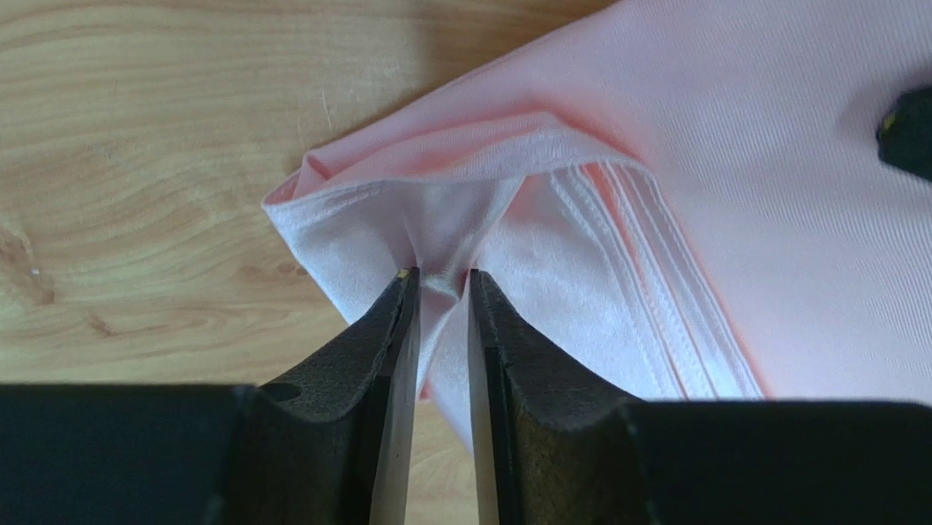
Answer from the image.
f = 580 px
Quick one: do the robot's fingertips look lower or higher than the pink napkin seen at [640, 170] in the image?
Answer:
Lower.
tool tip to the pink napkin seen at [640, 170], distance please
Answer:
5.8 cm.
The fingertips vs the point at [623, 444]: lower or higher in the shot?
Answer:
Higher.
